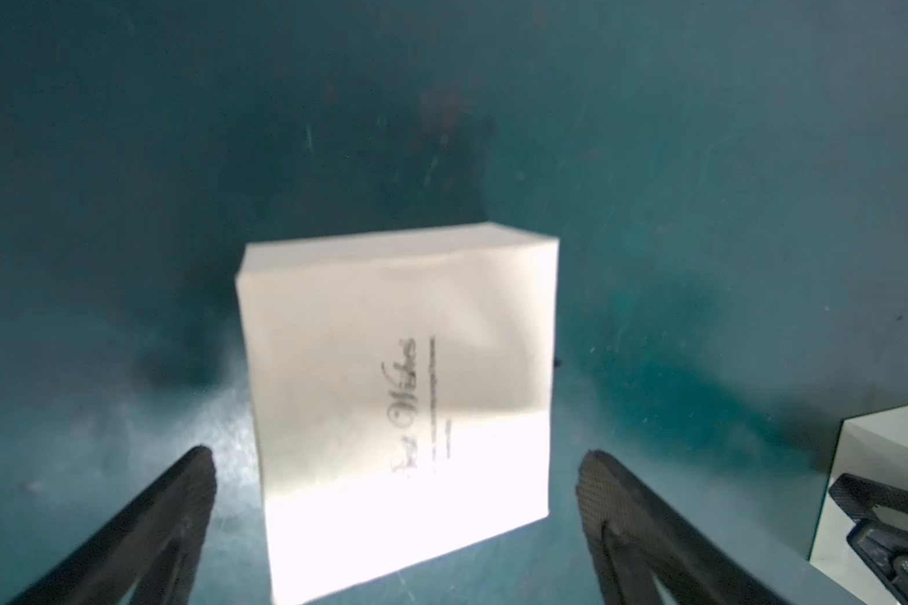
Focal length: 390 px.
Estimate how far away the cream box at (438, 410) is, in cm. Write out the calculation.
Physical span: about 7.0 cm
Edges: (254, 427), (551, 401)
Span in pixels = sqrt((551 - 254)^2 + (427 - 401)^2) = 298 px
Distance = focal length * physical span / span in pixels = 390 * 7.0 / 298 = 9.2 cm
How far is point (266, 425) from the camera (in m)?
0.079
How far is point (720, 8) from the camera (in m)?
0.149
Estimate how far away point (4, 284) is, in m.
0.094
